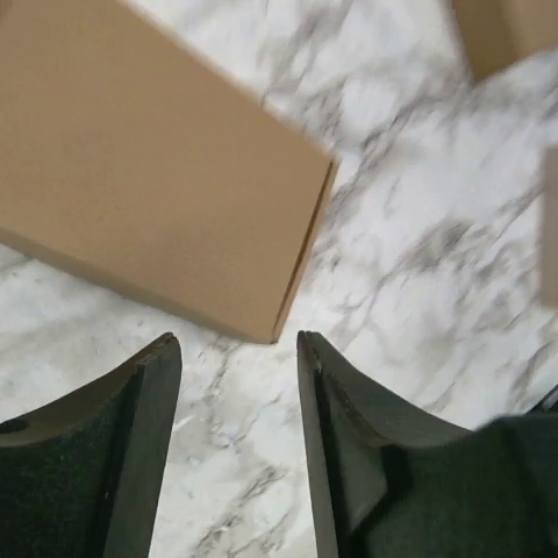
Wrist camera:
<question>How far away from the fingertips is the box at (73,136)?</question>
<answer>14 cm</answer>
